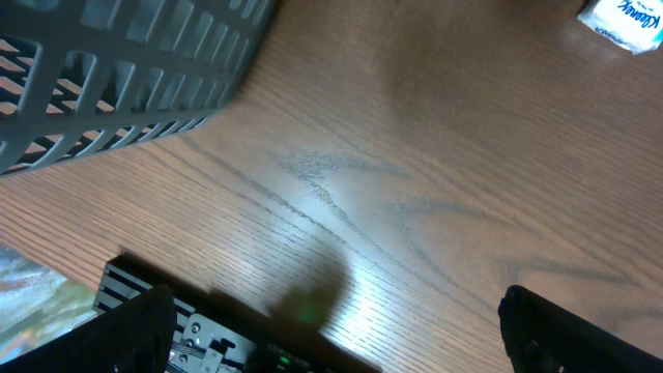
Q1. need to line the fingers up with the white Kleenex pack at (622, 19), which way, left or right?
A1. right

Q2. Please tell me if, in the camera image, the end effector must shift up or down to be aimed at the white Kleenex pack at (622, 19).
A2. up

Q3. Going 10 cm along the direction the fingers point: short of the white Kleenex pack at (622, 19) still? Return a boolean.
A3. True

